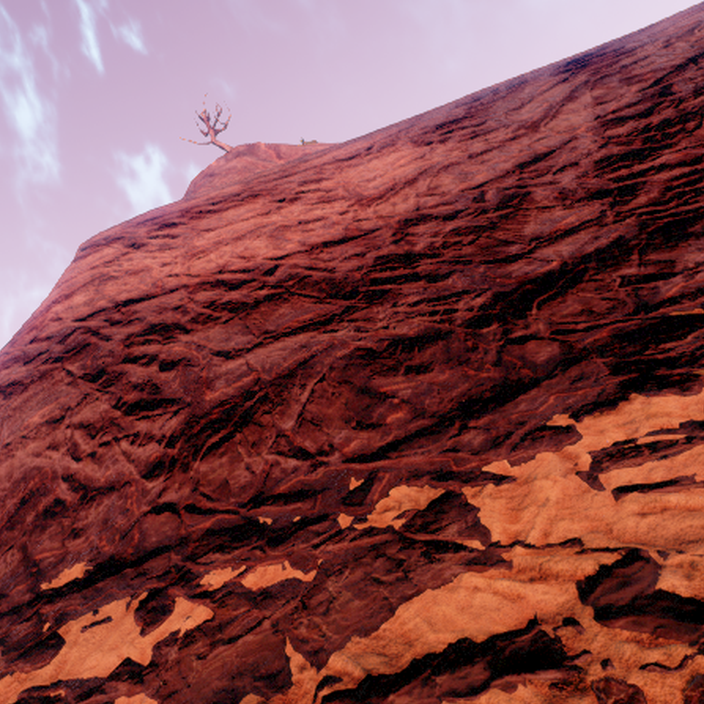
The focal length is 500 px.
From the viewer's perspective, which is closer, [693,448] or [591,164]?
[693,448]

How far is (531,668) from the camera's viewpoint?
1537 millimetres

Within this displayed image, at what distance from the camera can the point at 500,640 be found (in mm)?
1689

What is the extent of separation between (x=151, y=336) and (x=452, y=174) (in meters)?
5.25

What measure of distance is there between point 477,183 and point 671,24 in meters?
5.91

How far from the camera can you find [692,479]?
2090 millimetres

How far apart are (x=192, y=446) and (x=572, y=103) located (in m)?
8.09

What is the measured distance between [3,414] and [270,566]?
15.3 ft

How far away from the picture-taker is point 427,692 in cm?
161

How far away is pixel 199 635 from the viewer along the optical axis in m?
2.38

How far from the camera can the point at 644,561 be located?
176cm

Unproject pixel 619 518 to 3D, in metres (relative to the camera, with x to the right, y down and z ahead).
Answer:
(1.01, 0.63, 2.04)

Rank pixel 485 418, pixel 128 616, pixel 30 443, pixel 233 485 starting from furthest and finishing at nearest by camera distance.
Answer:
pixel 30 443
pixel 233 485
pixel 485 418
pixel 128 616

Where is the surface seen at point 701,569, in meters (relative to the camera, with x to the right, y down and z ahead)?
(1.04, 0.65, 1.63)

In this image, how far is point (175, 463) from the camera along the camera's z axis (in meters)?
4.17

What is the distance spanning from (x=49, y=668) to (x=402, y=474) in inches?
84.0

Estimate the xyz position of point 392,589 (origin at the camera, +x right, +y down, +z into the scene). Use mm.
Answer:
(162, 995, 2188)

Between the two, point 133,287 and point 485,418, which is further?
point 133,287

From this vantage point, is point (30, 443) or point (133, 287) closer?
point (30, 443)

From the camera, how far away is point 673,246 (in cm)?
427

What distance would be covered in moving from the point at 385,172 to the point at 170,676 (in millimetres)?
8533

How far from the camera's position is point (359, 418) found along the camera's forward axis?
387cm

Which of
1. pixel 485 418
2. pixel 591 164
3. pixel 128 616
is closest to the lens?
pixel 128 616
